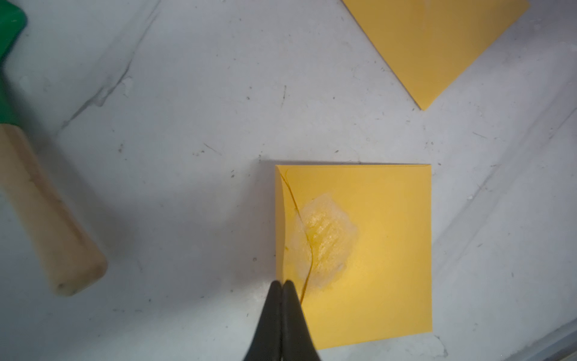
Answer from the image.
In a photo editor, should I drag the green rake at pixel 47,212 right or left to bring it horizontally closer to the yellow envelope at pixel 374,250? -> right
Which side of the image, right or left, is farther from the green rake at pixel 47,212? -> right
